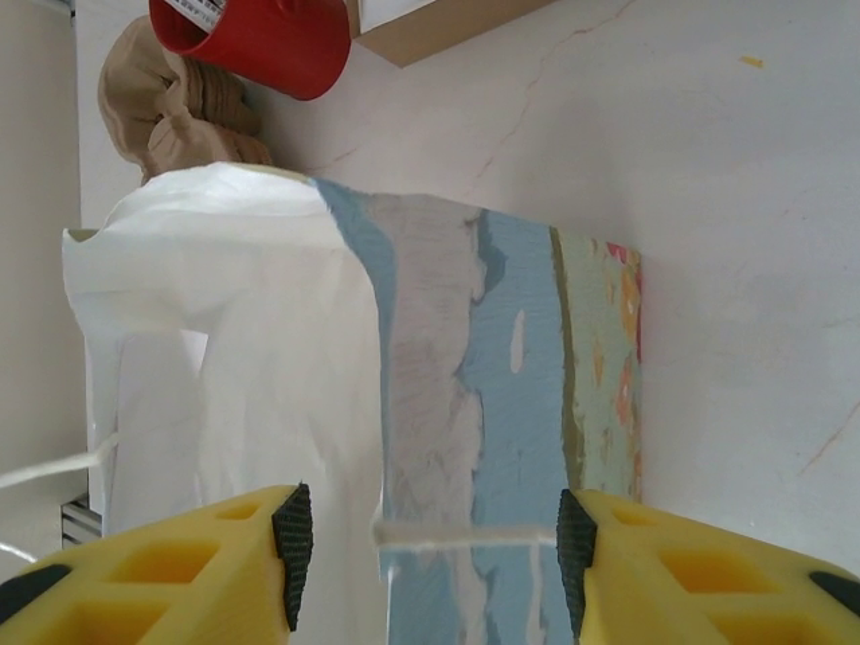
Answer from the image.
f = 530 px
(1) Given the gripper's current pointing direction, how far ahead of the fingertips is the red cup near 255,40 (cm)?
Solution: 34.7
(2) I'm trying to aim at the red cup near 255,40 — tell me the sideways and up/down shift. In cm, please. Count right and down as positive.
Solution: [-12.5, -8.4]
